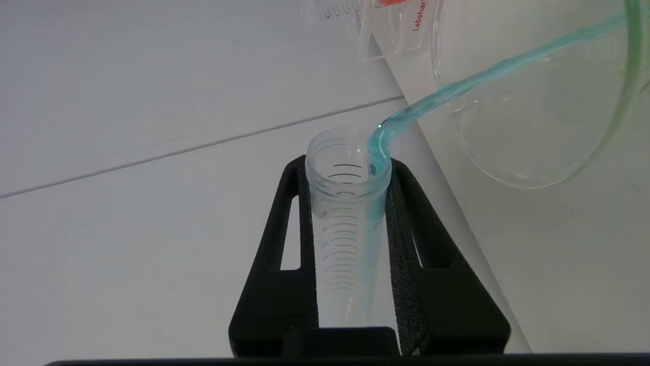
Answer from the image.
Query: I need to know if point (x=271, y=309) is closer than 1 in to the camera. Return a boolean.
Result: false
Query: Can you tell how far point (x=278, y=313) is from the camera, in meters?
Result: 0.069 m
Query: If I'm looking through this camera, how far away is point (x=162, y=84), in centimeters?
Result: 44.0 cm
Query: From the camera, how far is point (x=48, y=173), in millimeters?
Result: 392 mm
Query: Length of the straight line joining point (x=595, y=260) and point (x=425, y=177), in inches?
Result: 7.5 in
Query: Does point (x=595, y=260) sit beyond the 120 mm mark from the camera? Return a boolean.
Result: true
